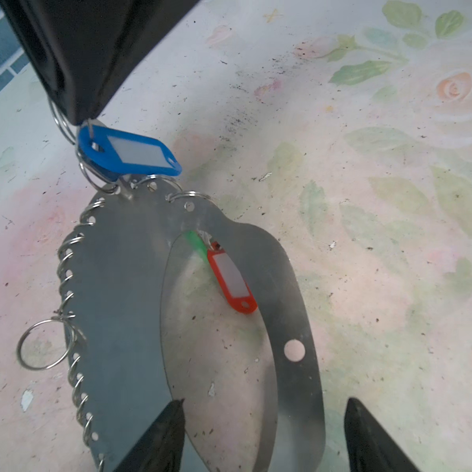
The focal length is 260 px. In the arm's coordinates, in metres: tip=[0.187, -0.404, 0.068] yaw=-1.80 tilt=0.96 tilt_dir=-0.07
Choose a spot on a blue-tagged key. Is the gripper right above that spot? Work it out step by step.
Blue-tagged key: at (120, 159)
Spot straight below the gripper: (281, 410)
Gap right in the image ≈ -0.049 m
Gap up in the image ≈ 0.085 m
Image right, in the arm's axes = (cos(yaw), sin(yaw)) = (cos(-1.80), sin(-1.80)) = (-0.227, -0.974)
Image up, in the arm's axes = (-sin(yaw), cos(yaw)) = (0.974, -0.227)
Move = gap right × image right + gap up × image up = -0.049 × (-0.227, -0.974) + 0.085 × (0.974, -0.227) = (0.094, 0.028) m
New position = tip + move = (0.187, -0.404) + (0.094, 0.028) = (0.281, -0.376) m
Distance to move = √(0.094² + 0.028²) = 0.098 m
Lined up (within 0.02 m)? 0.098 ≥ 0.02, so no
